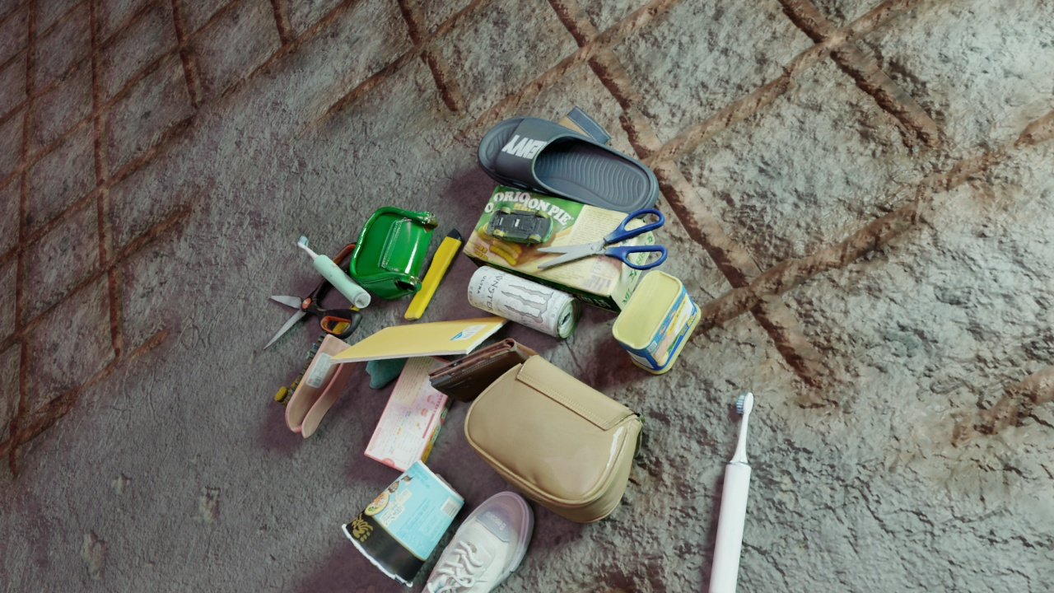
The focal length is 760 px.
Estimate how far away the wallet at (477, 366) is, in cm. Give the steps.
Opposite edges: (441, 392), (530, 348)
True size across the view ≈ 12.5 cm
Size in the image = sqrt((530 - 441)^2 + (392 - 348)^2) = 99 px
Distance = focal length * true size / size in the image = 760 * 12.5 / 99 = 96.0 cm
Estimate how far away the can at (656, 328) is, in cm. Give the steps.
Opposite edges: (681, 281), (633, 362)
True size across the view ≈ 11.0 cm
Size in the image = sqrt((681 - 633)^2 + (362 - 281)^2) = 94 px
Distance = focal length * true size / size in the image = 760 * 11.0 / 94 = 88.9 cm
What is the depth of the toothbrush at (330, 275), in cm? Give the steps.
Opposite edges: (297, 241), (368, 305)
True size across the view ≈ 14.7 cm
Size in the image = sqrt((368 - 297)^2 + (305 - 241)^2) = 96 px
Distance = focal length * true size / size in the image = 760 * 14.7 / 96 = 116.4 cm
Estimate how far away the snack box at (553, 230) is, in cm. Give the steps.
Opposite edges: (488, 199), (661, 262)
True size across the view ≈ 24.6 cm
Size in the image = sqrt((661 - 488)^2 + (262 - 199)^2) = 184 px
Distance = focal length * true size / size in the image = 760 * 24.6 / 184 = 101.6 cm
